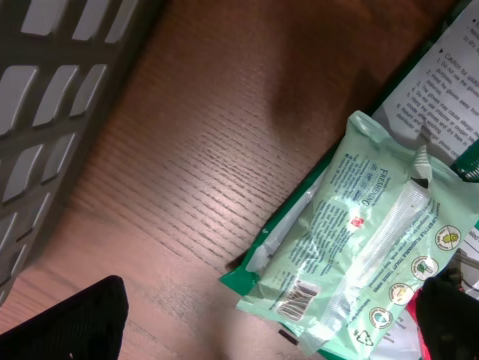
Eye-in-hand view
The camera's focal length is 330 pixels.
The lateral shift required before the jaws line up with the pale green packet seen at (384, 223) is 2 inches right.
